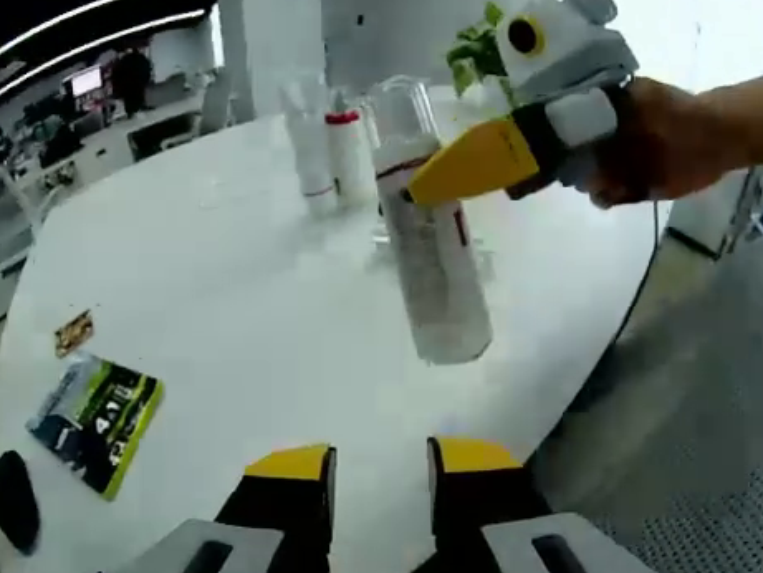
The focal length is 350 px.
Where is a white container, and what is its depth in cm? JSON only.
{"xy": [441, 288], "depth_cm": 13.0}
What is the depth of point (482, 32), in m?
0.844
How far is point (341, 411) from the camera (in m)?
0.228
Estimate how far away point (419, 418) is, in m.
0.221
